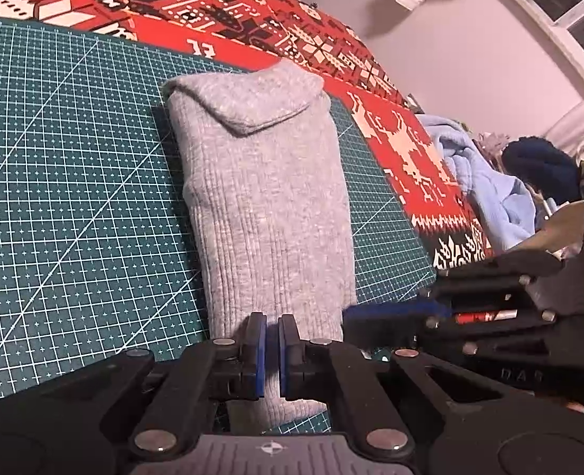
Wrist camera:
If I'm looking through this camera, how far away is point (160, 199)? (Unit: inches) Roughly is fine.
approx. 8 in
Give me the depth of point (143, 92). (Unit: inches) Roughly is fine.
approx. 9 in
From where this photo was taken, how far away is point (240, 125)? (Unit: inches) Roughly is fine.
approx. 8 in
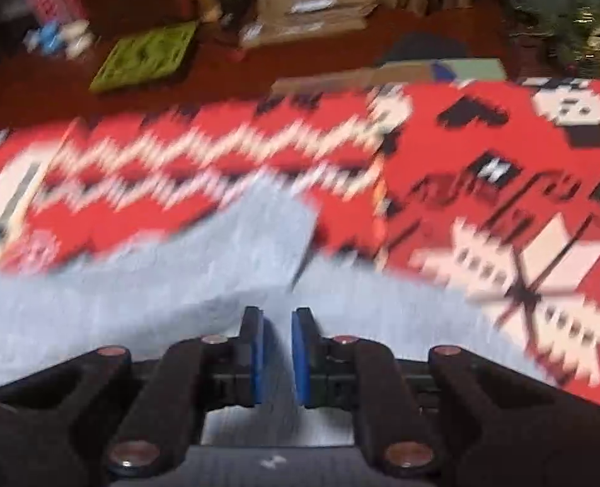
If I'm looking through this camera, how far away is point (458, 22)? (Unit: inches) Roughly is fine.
approx. 50 in
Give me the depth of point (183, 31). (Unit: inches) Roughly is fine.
approx. 54 in
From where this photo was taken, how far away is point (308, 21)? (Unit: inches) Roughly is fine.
approx. 53 in
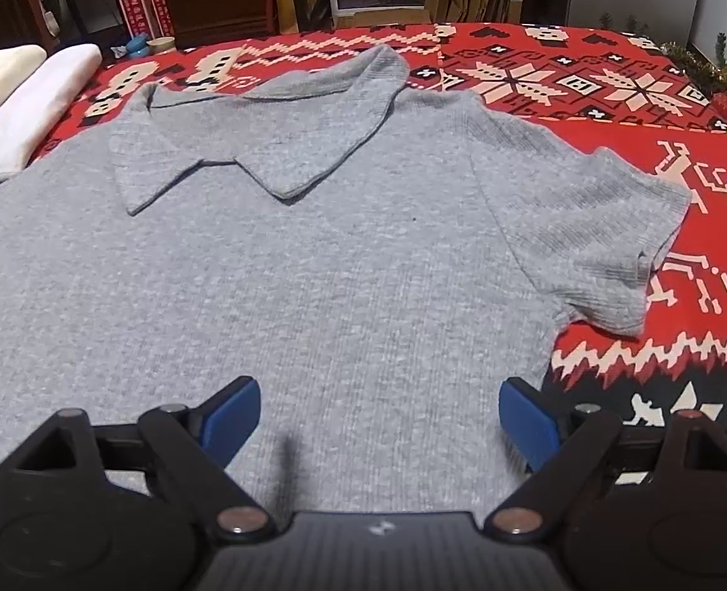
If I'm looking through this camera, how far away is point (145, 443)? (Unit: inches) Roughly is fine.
approx. 3 in
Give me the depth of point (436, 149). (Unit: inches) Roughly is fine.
approx. 12 in
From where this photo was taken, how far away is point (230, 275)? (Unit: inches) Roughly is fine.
approx. 10 in
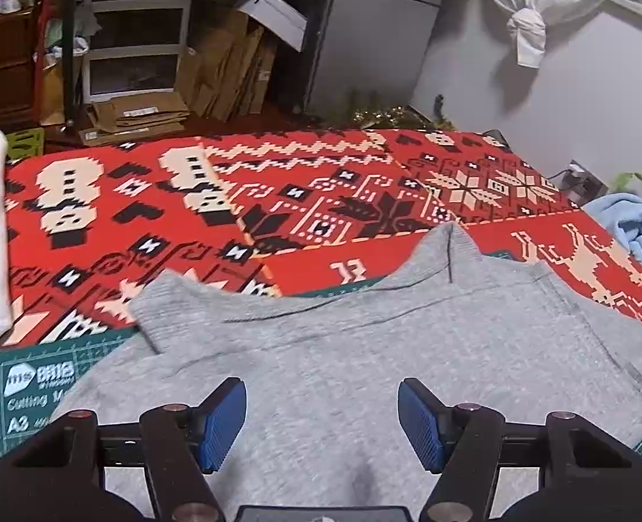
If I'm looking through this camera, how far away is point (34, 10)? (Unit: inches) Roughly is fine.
approx. 44 in
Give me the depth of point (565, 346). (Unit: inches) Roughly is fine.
approx. 13 in
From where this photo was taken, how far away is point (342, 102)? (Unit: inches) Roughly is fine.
approx. 69 in
